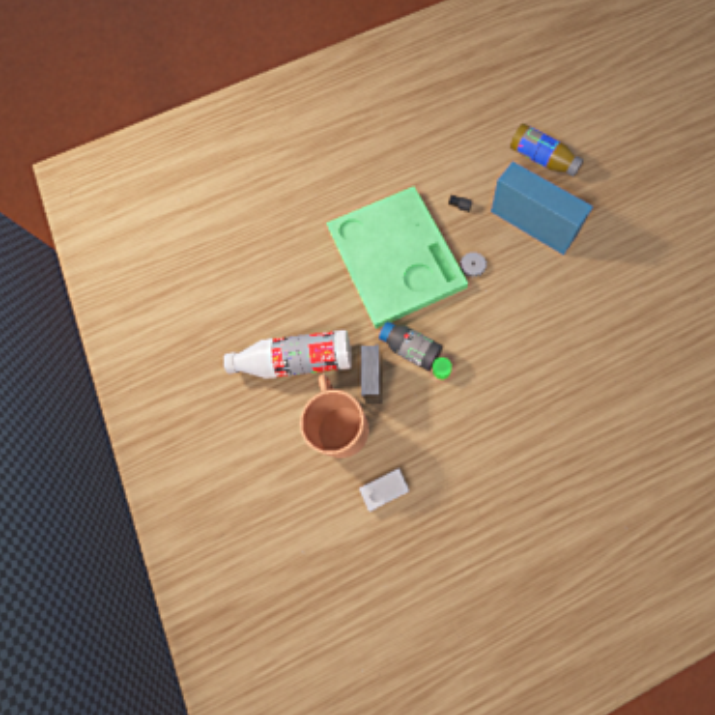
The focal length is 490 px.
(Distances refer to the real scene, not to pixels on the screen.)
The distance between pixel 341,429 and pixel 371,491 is 99 millimeters.
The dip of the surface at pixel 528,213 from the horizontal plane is 90 degrees.
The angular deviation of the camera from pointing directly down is 19 degrees.
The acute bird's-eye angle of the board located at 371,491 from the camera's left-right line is 24 degrees.
